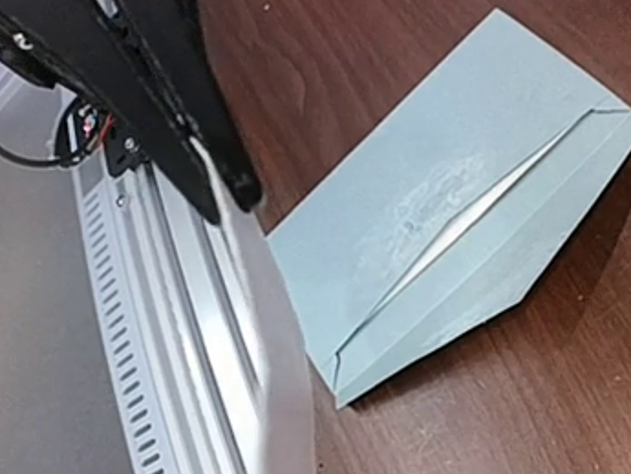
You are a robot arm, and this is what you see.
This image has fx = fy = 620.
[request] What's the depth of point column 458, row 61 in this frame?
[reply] From the viewpoint of this photo, point column 458, row 61 is 35.3 centimetres away.
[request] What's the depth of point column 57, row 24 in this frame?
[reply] From the viewpoint of this photo, point column 57, row 24 is 8.5 centimetres away.
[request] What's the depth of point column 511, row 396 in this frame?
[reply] From the viewpoint of this photo, point column 511, row 396 is 28.1 centimetres away.
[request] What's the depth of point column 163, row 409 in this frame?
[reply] From the viewpoint of this photo, point column 163, row 409 is 38.8 centimetres away.
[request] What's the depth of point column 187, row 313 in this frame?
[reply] From the viewpoint of this photo, point column 187, row 313 is 40.4 centimetres away.
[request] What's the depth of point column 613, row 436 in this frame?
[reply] From the viewpoint of this photo, point column 613, row 436 is 24.8 centimetres away.
